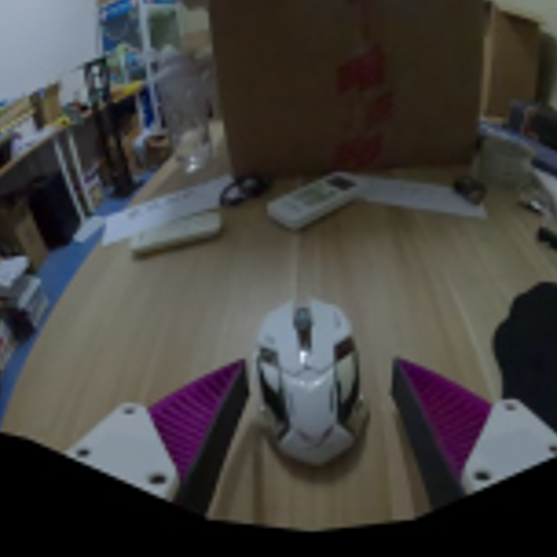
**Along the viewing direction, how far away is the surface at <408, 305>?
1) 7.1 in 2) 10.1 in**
2) 10.1 in

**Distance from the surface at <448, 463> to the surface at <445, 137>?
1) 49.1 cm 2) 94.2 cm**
1) 49.1 cm

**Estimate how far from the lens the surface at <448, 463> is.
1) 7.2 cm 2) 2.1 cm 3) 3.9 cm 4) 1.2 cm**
1) 7.2 cm

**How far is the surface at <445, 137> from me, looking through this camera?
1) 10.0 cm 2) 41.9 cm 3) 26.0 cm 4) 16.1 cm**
2) 41.9 cm

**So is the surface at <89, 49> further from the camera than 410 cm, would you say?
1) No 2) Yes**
1) No

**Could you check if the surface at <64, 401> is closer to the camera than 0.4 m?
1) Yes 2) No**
1) Yes

